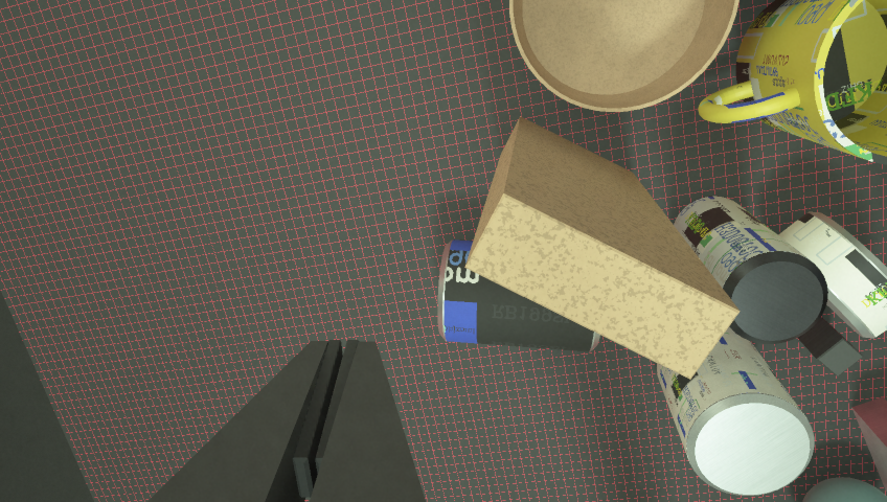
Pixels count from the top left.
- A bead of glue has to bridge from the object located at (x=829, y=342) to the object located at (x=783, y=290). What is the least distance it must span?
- About 2.8 inches.
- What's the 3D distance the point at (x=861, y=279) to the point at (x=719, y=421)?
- About 4.6 inches.
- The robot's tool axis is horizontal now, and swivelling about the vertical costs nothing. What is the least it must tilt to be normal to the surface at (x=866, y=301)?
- About 89°.
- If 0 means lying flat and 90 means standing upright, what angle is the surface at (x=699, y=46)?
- About 83°.
